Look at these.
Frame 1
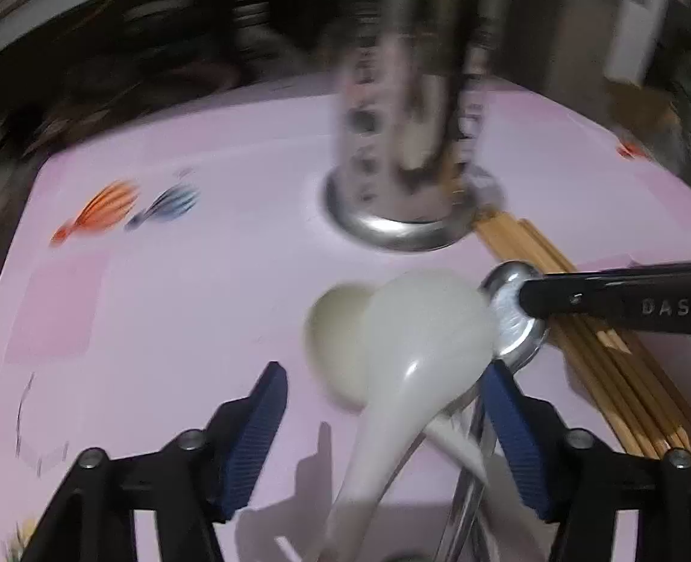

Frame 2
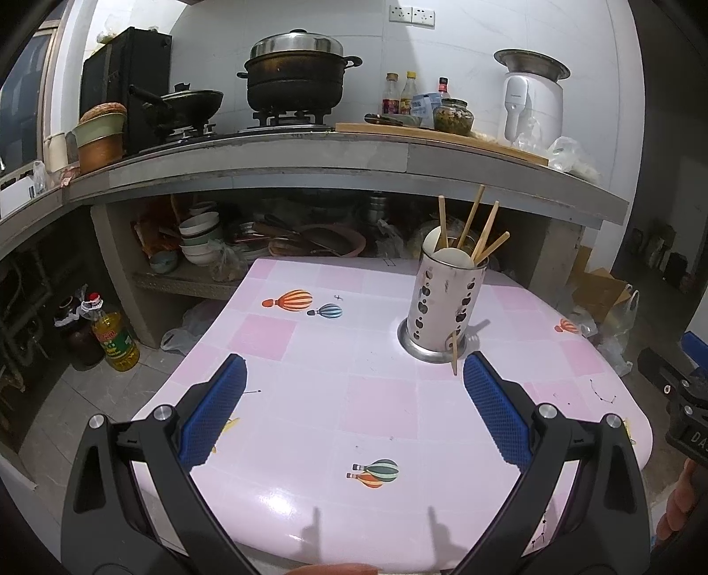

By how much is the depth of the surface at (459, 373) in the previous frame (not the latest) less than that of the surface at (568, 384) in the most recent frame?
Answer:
190 mm
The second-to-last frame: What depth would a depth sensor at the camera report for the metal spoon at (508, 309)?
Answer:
187 mm
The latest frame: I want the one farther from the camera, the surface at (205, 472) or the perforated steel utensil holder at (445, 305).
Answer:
The perforated steel utensil holder at (445, 305)
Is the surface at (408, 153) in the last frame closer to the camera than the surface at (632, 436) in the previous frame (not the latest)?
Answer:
No
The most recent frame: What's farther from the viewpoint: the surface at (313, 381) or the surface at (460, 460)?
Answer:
The surface at (313, 381)
